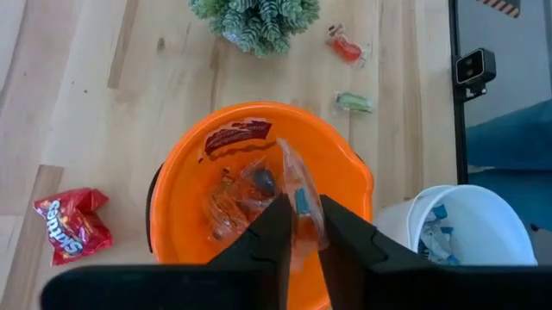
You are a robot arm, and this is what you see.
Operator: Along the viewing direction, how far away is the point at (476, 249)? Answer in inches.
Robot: 13.0
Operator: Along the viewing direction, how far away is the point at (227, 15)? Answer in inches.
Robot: 10.3
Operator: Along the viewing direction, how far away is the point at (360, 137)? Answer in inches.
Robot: 15.5
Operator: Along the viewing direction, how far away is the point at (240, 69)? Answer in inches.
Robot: 14.3
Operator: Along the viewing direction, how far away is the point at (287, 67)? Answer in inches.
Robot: 15.0
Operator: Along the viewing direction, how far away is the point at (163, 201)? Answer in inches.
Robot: 7.4
